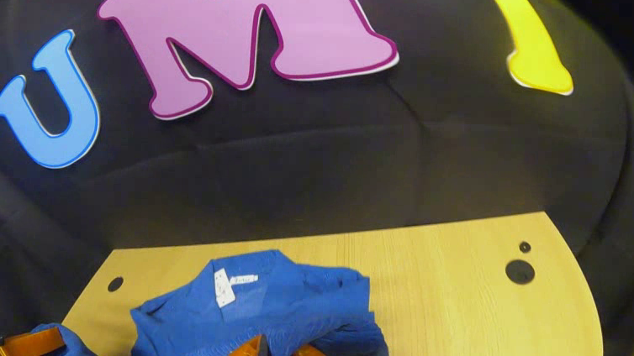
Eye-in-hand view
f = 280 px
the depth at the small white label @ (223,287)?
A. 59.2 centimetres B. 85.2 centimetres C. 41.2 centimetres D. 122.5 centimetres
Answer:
C. 41.2 centimetres
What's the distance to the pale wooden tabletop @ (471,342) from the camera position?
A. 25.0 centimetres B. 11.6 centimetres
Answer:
A. 25.0 centimetres
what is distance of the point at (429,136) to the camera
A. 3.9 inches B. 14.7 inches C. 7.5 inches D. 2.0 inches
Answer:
B. 14.7 inches
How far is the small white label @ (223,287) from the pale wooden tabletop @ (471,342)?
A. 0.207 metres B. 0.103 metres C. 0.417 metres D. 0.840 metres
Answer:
C. 0.417 metres
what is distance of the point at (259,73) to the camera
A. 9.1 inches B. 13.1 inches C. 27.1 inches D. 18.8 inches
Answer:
B. 13.1 inches
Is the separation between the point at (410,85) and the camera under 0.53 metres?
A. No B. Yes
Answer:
B. Yes
